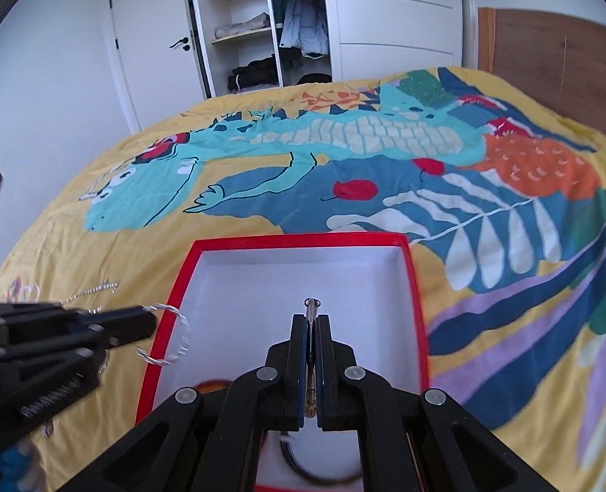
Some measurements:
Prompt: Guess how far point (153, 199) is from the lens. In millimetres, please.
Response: Roughly 419 mm.

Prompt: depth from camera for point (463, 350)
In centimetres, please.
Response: Roughly 16.8 cm.

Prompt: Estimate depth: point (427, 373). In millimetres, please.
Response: Roughly 140 mm.

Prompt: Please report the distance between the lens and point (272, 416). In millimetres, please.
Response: Roughly 63 mm.

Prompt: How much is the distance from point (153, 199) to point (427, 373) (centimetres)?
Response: Roughly 48.4 cm.

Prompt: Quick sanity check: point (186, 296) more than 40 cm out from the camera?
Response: No.

